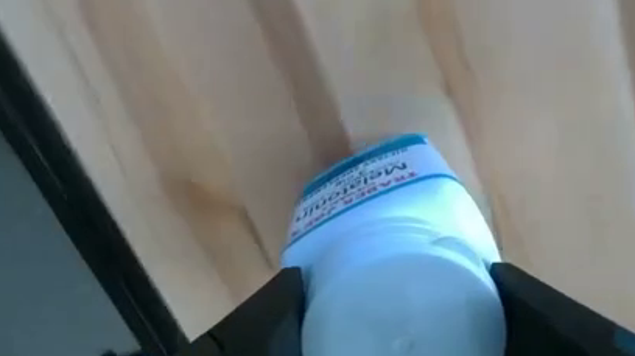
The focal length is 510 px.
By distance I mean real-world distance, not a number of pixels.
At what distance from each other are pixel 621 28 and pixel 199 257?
0.162 meters

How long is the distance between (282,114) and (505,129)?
0.073 m

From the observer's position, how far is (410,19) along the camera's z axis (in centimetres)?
15.2

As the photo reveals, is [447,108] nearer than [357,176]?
No

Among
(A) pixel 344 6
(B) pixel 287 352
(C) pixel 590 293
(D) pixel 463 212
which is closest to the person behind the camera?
(B) pixel 287 352

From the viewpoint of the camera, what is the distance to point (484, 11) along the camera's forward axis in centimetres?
14.8

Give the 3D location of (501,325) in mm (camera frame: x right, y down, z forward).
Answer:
(33, 26, 87)

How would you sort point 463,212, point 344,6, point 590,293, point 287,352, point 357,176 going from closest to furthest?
point 287,352, point 463,212, point 357,176, point 344,6, point 590,293

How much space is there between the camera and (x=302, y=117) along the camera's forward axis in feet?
0.554

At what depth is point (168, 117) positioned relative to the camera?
17.6 cm

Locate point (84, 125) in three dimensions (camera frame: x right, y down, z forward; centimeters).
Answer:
(-8.1, -1.8, 18.3)

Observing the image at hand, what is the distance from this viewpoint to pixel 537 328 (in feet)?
0.248

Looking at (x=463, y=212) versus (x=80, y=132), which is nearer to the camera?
(x=463, y=212)

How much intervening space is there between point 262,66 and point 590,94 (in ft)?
0.338

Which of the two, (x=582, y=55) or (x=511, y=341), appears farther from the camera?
(x=582, y=55)

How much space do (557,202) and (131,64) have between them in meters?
0.149

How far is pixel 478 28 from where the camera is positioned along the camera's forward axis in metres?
0.150

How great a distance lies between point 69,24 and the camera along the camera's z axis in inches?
6.70

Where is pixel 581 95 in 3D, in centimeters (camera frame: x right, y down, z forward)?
(8.2, -2.6, 15.2)

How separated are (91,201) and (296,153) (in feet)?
0.266

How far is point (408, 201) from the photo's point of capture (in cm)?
11.2

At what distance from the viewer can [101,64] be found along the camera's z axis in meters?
0.174

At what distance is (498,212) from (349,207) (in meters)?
0.075
